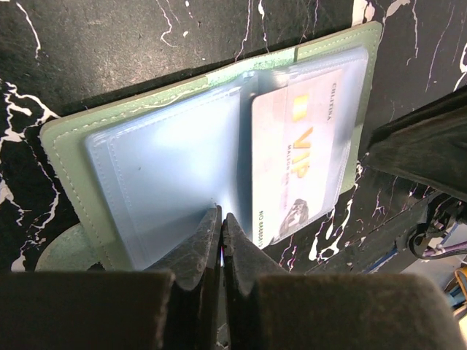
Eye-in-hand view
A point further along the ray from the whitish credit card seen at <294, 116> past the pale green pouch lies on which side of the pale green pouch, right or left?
left

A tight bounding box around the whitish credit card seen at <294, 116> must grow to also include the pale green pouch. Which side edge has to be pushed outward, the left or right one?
left

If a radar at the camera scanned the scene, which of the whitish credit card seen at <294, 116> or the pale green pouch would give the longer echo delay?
the whitish credit card

